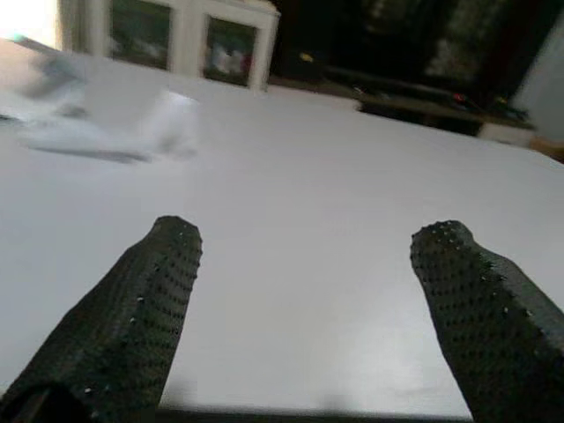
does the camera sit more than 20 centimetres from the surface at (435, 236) No
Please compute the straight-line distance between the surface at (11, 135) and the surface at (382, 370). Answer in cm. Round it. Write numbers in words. Thirty-four centimetres
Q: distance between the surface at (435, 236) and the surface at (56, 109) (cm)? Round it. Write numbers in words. Forty centimetres
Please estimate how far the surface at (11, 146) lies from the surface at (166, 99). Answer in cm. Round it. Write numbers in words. Thirteen centimetres
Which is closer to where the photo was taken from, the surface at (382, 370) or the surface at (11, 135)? The surface at (382, 370)
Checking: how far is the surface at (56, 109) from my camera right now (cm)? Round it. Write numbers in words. Thirty-six centimetres
